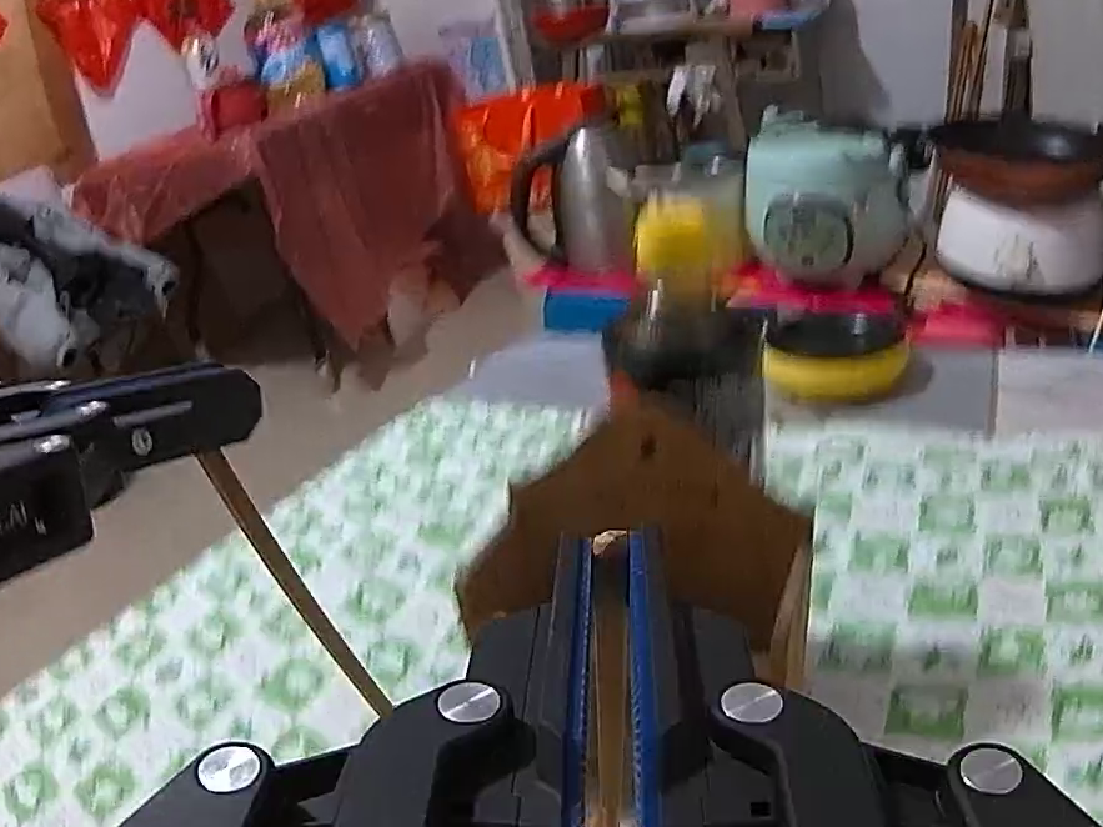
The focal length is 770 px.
(1) How far off is the soy sauce bottle at x=676, y=350 from whoever took this picture? No need to be exact. Use a full sentence.
Solution: The estimated depth of the soy sauce bottle at x=676, y=350 from the camera is 33 cm.
(2) Can you tell whether the kettle at x=593, y=158 is broader than 28 cm? Answer yes or no.
Solution: No.
(3) Can you tell how far the kettle at x=593, y=158 is from the camera? No need to be exact. Use a full sentence.
Solution: The distance between the lens and the kettle at x=593, y=158 is 111 cm.
(4) What's the as-the-crow-flies distance from the soy sauce bottle at x=676, y=350 to the kettle at x=593, y=158? No need to be exact. Use a full sentence.
Solution: The segment joining the soy sauce bottle at x=676, y=350 and the kettle at x=593, y=158 has a length of 83 cm.
